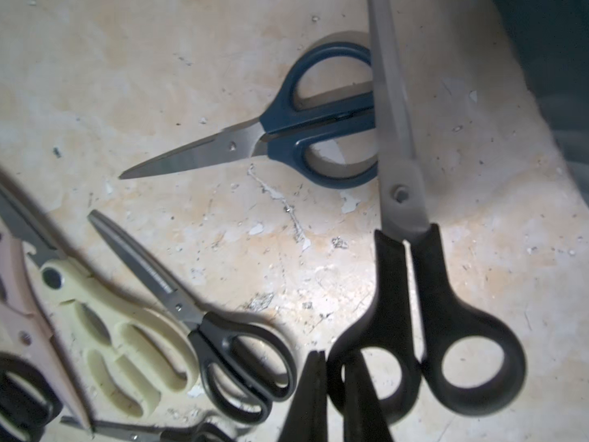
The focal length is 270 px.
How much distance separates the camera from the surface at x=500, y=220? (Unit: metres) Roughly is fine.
Roughly 0.13 metres.

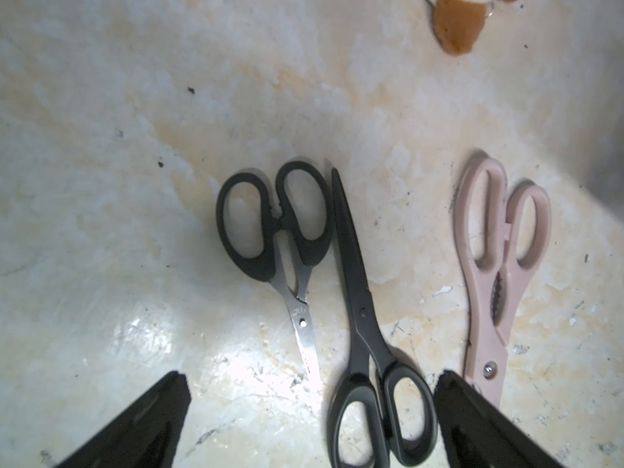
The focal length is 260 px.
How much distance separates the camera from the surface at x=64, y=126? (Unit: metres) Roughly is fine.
Roughly 0.11 metres.

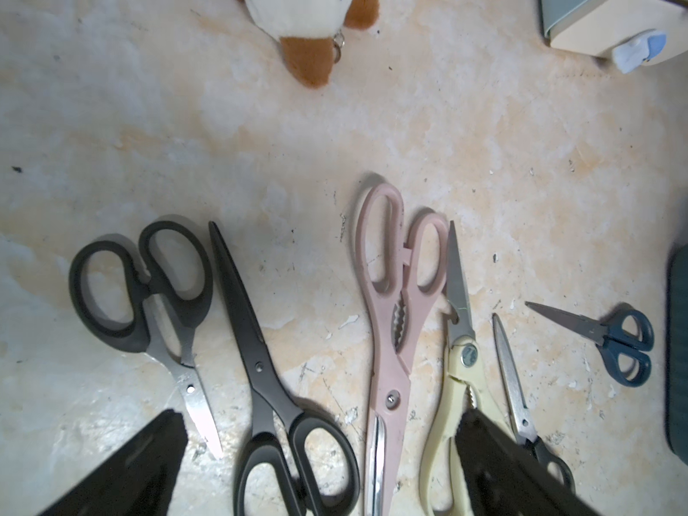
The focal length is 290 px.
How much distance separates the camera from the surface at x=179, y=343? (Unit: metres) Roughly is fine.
Roughly 0.14 metres.

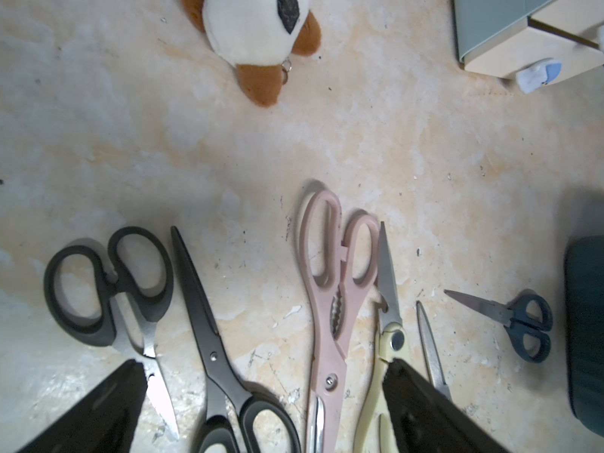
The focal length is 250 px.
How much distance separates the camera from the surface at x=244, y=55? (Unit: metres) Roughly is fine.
Roughly 0.15 metres.

